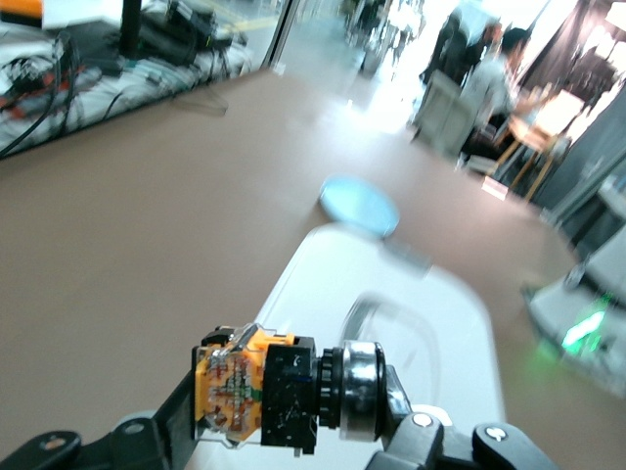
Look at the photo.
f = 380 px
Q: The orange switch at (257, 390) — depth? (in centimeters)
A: Maybe 12.9 cm.
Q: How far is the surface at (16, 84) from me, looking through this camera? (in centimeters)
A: That's 60.9 cm.
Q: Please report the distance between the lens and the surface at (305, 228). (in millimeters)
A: Its depth is about 704 mm.
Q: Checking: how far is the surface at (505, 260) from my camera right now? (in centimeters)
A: About 95.9 cm from the camera.
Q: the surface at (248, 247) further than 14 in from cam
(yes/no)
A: yes
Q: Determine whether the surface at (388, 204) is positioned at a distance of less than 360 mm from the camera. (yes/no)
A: no
